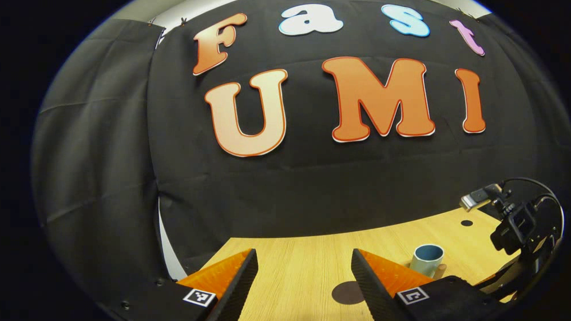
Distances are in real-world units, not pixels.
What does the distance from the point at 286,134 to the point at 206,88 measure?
15.36 inches

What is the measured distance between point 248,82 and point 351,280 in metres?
0.738

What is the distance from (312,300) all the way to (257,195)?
15.97 inches

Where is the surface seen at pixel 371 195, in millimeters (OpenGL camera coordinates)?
(274, -128, -532)

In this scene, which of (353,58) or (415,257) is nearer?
(415,257)

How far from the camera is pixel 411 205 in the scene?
50.6 cm

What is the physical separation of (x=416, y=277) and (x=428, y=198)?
0.606 meters

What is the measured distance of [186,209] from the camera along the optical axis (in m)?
0.654

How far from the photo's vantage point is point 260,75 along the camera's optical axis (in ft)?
1.874

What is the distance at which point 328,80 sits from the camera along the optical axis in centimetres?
53.7

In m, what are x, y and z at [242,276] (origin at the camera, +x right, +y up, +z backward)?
(-0.030, -0.083, -0.093)

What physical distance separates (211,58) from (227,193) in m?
0.639

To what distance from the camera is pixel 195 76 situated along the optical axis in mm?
626

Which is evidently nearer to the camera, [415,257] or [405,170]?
[415,257]

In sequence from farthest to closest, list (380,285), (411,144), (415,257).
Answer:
(411,144)
(415,257)
(380,285)

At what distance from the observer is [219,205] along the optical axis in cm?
62.7

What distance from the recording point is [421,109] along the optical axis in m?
0.467

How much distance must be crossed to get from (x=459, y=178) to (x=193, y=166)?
102.9 cm

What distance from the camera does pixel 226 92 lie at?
1.963ft

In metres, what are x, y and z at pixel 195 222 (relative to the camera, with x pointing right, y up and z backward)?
(-0.377, -0.283, -0.652)

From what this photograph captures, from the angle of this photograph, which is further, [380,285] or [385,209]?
[385,209]

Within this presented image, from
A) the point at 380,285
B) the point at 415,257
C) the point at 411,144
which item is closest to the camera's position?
the point at 380,285

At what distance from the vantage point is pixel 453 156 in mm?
461
